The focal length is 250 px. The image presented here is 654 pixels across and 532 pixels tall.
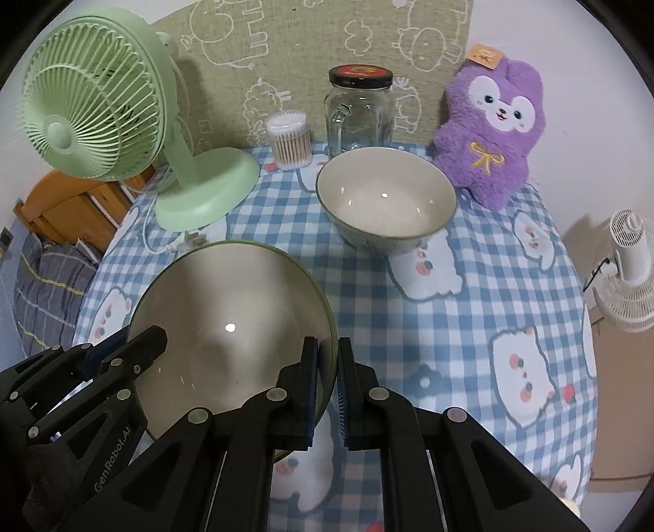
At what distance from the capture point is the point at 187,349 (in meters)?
0.152

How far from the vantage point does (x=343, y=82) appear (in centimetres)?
20.1

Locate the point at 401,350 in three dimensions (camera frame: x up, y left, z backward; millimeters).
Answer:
(-60, -66, -205)

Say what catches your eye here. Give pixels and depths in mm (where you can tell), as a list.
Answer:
- glass jar (360, 111)
- smaller bowl (386, 205): 248 mm

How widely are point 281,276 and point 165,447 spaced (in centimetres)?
10.8

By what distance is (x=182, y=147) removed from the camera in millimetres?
257

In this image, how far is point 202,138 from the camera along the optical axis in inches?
13.86

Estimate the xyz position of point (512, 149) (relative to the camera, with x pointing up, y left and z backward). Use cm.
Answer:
(15.6, -22.2, -20.5)

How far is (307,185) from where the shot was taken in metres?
0.312

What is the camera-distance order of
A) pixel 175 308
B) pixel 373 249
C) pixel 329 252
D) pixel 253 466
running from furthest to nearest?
pixel 329 252 → pixel 373 249 → pixel 175 308 → pixel 253 466

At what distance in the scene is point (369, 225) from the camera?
0.241m

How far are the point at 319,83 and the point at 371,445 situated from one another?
1.273ft

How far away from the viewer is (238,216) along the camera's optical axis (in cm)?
29.2

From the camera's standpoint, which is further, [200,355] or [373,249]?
[373,249]

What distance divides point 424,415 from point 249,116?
16.61 inches

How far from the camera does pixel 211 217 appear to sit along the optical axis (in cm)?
29.1

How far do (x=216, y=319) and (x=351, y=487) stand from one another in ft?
0.555

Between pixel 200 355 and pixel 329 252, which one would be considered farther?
pixel 329 252
